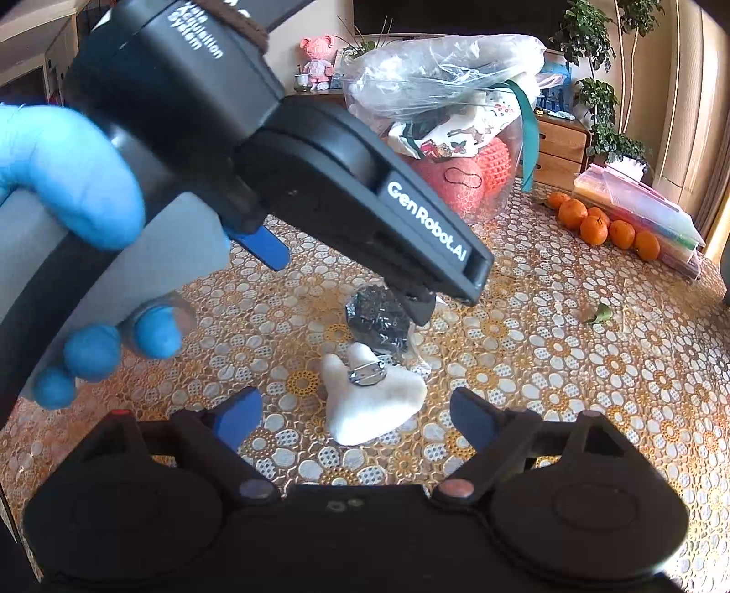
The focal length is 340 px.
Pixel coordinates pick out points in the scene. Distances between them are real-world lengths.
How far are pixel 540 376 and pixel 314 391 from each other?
0.140 metres

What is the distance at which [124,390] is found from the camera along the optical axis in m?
0.191

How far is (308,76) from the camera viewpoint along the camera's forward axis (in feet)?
5.533

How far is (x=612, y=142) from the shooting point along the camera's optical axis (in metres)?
1.009

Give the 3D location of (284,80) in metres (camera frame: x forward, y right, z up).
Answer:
(1.853, -0.488, 1.540)

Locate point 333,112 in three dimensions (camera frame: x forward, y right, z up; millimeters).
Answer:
(74, -6, 49)

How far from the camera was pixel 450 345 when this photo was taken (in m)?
0.215

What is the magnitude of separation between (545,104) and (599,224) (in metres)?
1.532

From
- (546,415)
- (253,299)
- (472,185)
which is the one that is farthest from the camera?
(472,185)

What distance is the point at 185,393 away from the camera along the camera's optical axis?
0.626ft

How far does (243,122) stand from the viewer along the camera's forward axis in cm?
6.9

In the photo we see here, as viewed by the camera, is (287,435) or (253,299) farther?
(253,299)

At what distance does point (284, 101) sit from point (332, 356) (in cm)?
14.1

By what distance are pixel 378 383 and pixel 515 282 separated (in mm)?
170

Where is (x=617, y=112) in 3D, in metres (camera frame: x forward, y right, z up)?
(1.019, 1.202, 0.922)

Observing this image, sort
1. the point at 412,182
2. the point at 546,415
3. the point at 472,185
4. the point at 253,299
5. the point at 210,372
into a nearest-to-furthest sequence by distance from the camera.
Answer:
the point at 412,182, the point at 546,415, the point at 210,372, the point at 253,299, the point at 472,185

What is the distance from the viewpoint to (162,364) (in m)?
0.209

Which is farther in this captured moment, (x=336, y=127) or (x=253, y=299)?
(x=253, y=299)

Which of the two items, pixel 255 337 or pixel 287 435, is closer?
pixel 287 435

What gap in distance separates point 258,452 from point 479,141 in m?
0.326

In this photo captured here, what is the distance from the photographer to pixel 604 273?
27.1 cm

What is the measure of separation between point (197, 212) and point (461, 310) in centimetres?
19.4

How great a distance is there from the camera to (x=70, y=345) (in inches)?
2.79
